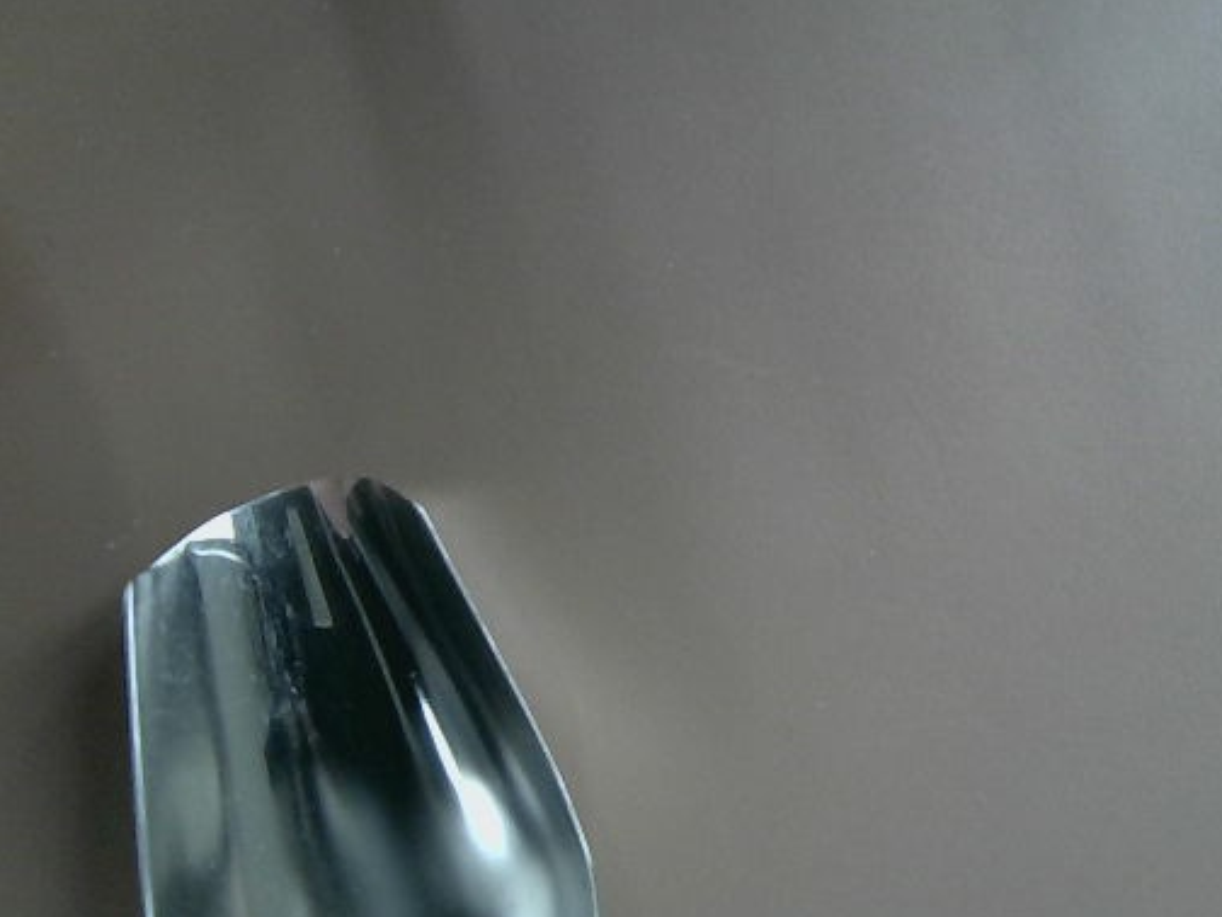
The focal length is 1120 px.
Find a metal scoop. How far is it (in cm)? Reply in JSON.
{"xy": [372, 884], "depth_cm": 25.6}
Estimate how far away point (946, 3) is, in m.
0.27
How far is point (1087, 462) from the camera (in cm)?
28.0
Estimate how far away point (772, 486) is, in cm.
27.7
